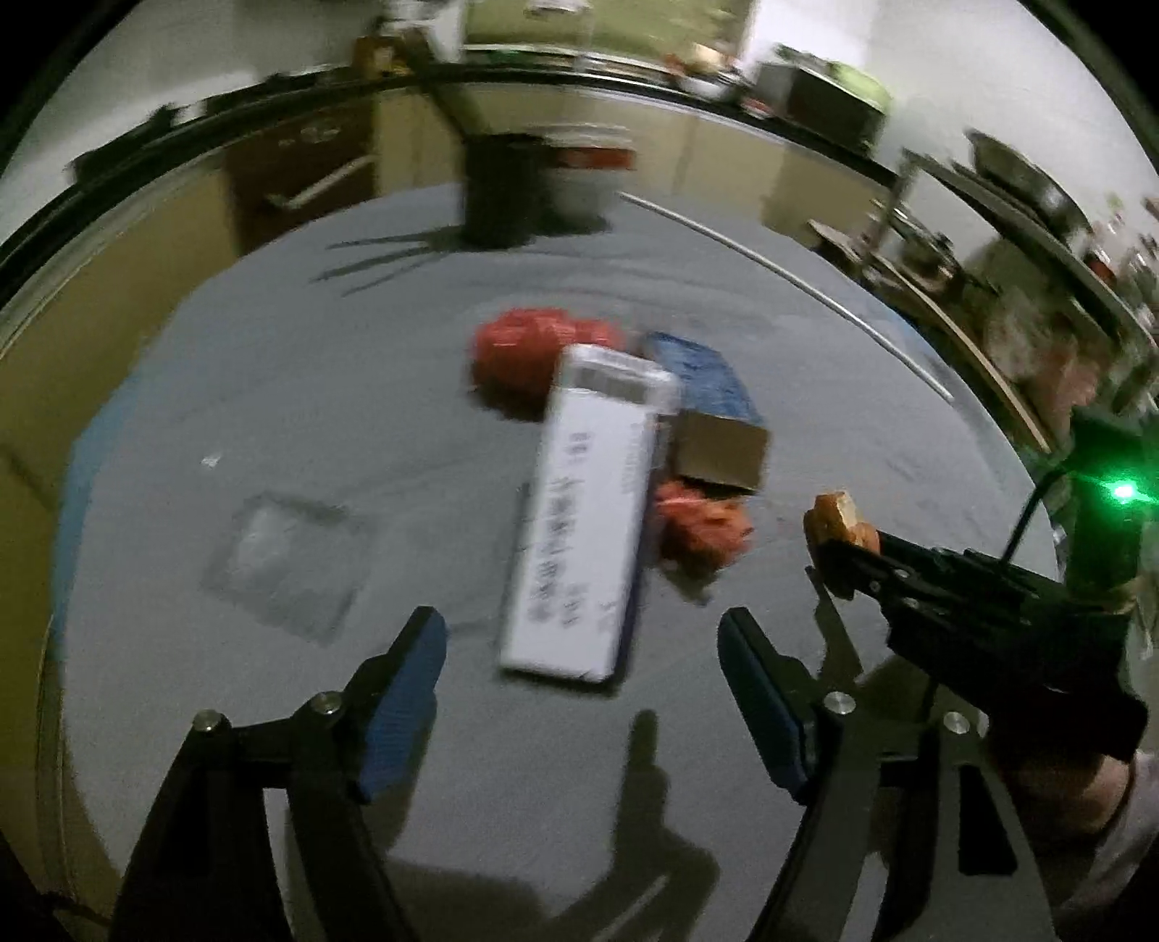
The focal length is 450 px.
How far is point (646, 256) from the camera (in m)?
0.38
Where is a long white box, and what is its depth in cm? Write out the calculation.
Position in the image: (587, 535)
Endpoints: (557, 679), (626, 353)
Size in pixels = √((626 - 557)² + (679 - 353)²) = 333 px
Physical size ≈ 12.7 cm
Depth = focal length · physical size / size in pixels = 450 · 12.7 / 333 = 17.2 cm
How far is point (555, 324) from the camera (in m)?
0.21
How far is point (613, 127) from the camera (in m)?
0.32
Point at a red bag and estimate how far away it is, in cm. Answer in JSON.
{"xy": [544, 347], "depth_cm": 21.0}
